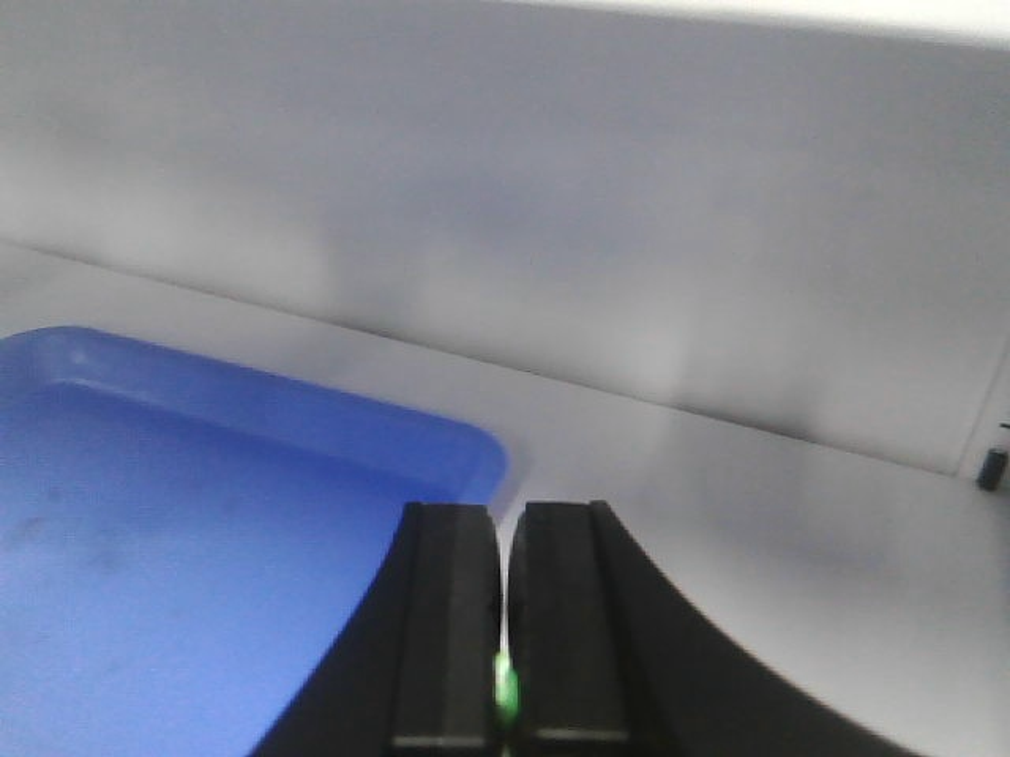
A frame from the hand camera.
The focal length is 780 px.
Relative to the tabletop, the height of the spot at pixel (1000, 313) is 10.2 centimeters.
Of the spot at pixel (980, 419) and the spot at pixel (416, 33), the spot at pixel (980, 419) is lower.
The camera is 27.1 centimeters above the tabletop.
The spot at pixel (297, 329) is 0.0 centimeters above the tabletop.
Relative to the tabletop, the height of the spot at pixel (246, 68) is 17.8 centimeters.
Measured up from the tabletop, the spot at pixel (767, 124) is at 18.7 centimeters.
